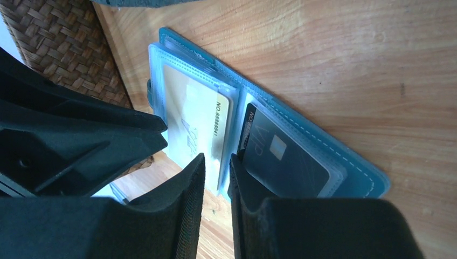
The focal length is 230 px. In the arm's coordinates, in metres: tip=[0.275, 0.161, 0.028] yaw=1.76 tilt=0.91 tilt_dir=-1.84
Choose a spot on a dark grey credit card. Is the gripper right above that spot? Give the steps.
Dark grey credit card: pixel (278, 162)
Going straight down, the gripper lands at: (219, 157)
Error right in the image ≈ 0.042 m
Error up in the image ≈ 0.019 m (measured in the arm's xy plane; from this camera angle, the point appears below the landing spot)
Image right, in the arm's axes = (cos(yaw), sin(yaw)) = (cos(1.76), sin(1.76)) = (-0.188, 0.982)
Image up, in the arm's axes = (-sin(yaw), cos(yaw)) = (-0.982, -0.188)
Move = error right × image right + error up × image up = 0.042 × (-0.188, 0.982) + 0.019 × (-0.982, -0.188) = (-0.027, 0.038) m
New position = tip + move = (0.275, 0.161) + (-0.027, 0.038) = (0.248, 0.199) m
Distance to move = √((-0.027)² + 0.038²) = 0.047 m
Lined up (within 0.02 m)? 0.047 ≥ 0.02, so no
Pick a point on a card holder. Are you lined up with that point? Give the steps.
Card holder: pixel (202, 95)
Going straight down, the gripper lands at: (219, 157)
Error right in the image ≈ -0.012 m
Error up in the image ≈ 0.040 m
Image right, in the arm's axes = (cos(yaw), sin(yaw)) = (cos(1.76), sin(1.76)) = (-0.188, 0.982)
Image up, in the arm's axes = (-sin(yaw), cos(yaw)) = (-0.982, -0.188)
Move = error right × image right + error up × image up = -0.012 × (-0.188, 0.982) + 0.040 × (-0.982, -0.188) = (-0.037, -0.019) m
New position = tip + move = (0.275, 0.161) + (-0.037, -0.019) = (0.238, 0.142) m
Distance to move = √((-0.037)² + (-0.019)²) = 0.042 m
Lined up (within 0.02 m)? 0.042 ≥ 0.02, so no
